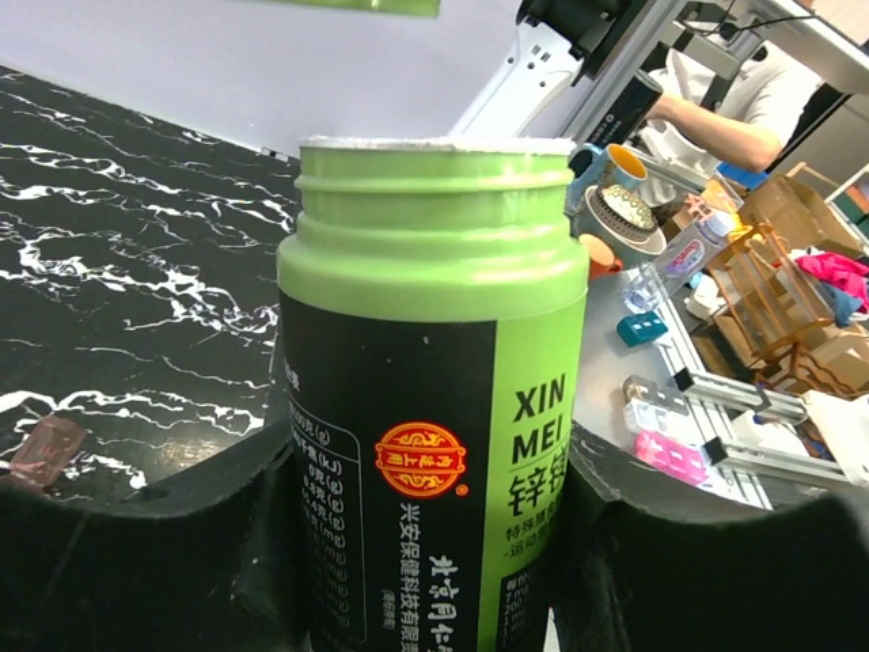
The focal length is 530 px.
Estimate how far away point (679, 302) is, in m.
2.789
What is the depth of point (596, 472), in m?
0.088
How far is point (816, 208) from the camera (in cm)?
332.4
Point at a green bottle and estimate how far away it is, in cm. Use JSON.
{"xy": [432, 272], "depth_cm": 6.5}
